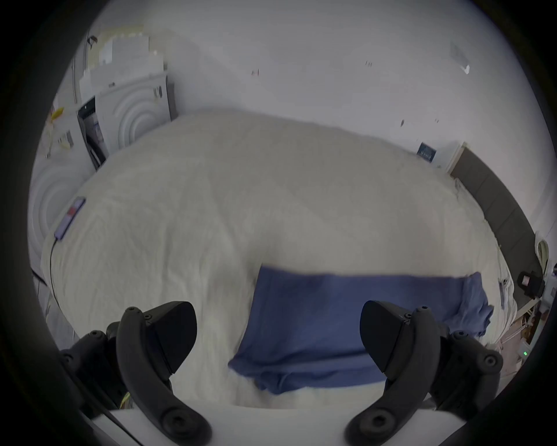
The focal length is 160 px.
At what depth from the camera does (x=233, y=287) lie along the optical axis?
0.725 ft

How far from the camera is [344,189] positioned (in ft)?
1.292

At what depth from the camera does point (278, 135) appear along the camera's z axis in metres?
0.592

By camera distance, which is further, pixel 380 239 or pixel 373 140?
pixel 373 140

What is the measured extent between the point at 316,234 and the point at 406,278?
0.692 feet

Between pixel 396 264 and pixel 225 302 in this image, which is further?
pixel 396 264

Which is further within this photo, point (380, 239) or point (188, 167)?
point (188, 167)

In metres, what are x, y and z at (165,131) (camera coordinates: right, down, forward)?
(-0.524, -0.423, 0.564)

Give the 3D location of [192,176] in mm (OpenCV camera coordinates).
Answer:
(-214, -115, 360)

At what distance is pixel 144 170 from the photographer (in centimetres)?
36.8

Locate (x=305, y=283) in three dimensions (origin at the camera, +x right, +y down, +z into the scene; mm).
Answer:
(39, 91, 236)

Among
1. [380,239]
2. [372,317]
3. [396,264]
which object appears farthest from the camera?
[380,239]

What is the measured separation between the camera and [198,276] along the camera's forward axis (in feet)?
0.731

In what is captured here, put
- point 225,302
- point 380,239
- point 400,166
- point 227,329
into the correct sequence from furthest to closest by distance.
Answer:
point 400,166 → point 380,239 → point 225,302 → point 227,329

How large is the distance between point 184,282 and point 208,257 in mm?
56

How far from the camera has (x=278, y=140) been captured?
0.545m

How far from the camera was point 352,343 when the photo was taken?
181 millimetres

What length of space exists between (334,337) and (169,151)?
25.43 inches

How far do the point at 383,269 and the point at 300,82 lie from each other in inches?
40.29

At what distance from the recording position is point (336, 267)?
0.851 ft

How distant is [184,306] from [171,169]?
0.430m

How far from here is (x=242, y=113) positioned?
0.825 m

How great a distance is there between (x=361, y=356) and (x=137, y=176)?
64.8 centimetres
